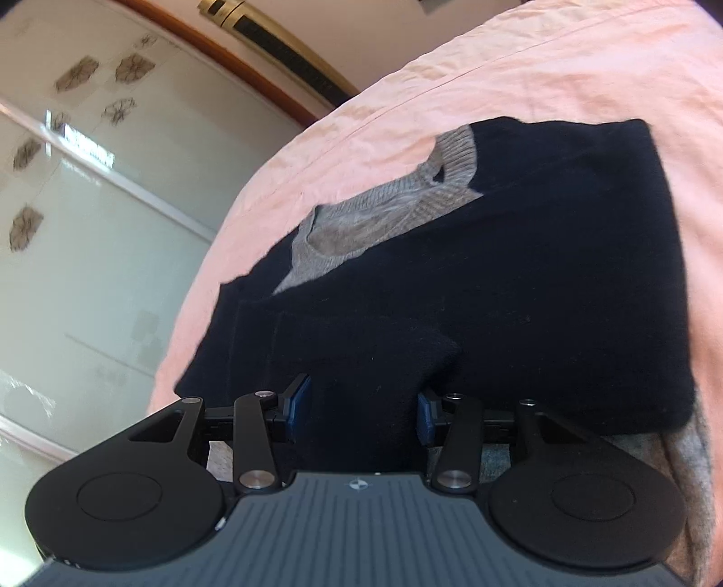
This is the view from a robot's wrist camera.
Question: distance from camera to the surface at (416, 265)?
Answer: approx. 0.183 metres

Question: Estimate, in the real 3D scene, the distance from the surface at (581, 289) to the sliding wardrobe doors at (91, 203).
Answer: approx. 1.049 metres

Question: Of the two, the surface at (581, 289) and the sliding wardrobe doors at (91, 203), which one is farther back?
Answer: the sliding wardrobe doors at (91, 203)

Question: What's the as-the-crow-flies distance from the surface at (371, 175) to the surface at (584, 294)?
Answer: approx. 0.240 metres

